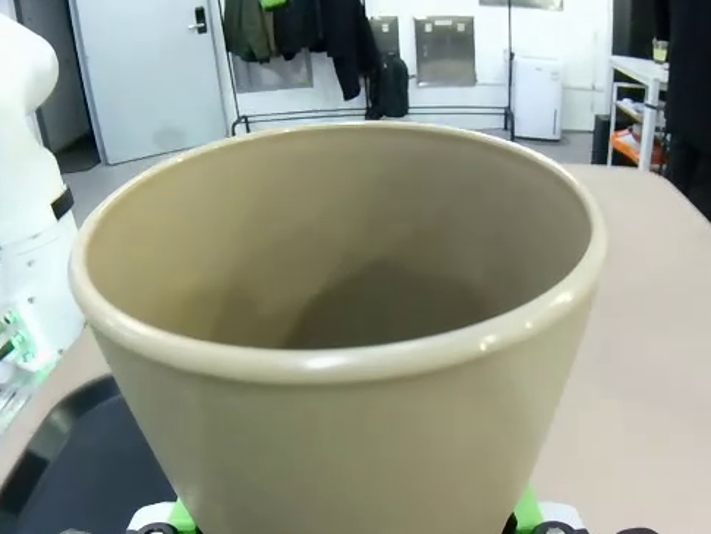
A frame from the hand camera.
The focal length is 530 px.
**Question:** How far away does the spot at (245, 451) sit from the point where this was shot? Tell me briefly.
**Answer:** The spot at (245, 451) is at a depth of 6.3 centimetres.

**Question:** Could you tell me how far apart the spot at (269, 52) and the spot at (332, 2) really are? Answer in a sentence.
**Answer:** The direct distance between the spot at (269, 52) and the spot at (332, 2) works out to 54.4 centimetres.

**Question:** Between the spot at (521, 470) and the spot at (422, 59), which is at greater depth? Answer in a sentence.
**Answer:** Of the pair the spot at (521, 470) and the spot at (422, 59), the one farther out is the spot at (422, 59).

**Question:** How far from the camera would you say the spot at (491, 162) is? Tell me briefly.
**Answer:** The spot at (491, 162) sits 10.4 centimetres from the camera.

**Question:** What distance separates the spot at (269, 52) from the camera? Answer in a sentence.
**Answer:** From the lens, the spot at (269, 52) is about 339.4 centimetres away.

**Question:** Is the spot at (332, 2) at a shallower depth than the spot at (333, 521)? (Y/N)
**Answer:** N

